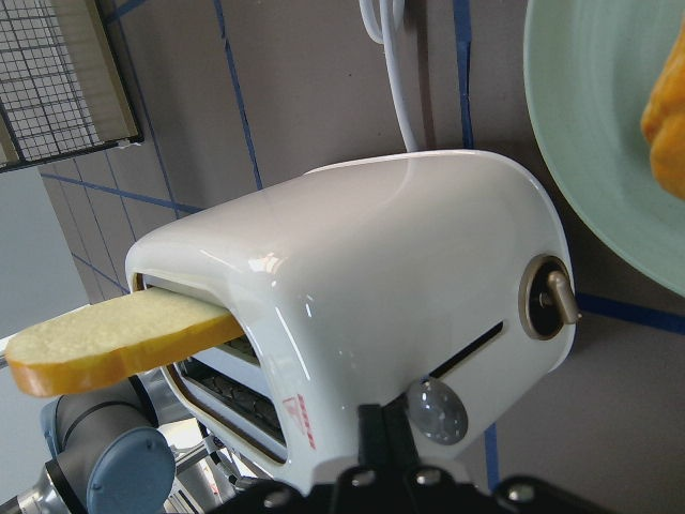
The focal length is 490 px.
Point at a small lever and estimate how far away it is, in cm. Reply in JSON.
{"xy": [558, 281], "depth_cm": 21.5}
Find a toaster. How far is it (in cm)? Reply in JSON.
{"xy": [377, 275], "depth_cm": 17.9}
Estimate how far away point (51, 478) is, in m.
0.59
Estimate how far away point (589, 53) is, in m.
0.21
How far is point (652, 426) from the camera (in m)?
0.26
